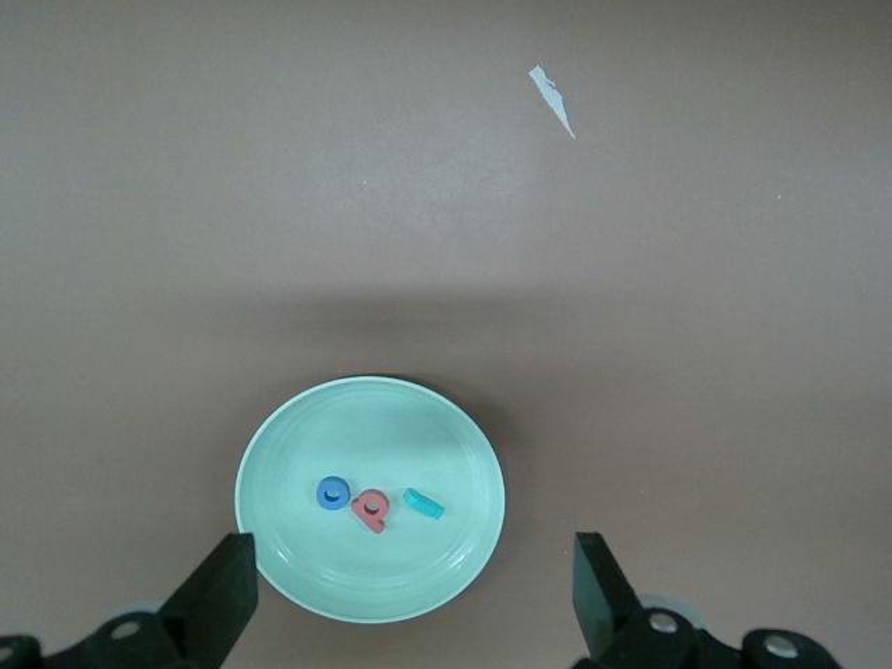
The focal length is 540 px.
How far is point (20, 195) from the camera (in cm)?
36.8
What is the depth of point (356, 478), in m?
0.414
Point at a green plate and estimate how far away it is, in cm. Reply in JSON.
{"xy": [388, 435], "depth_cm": 40.9}
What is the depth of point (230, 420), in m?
0.406
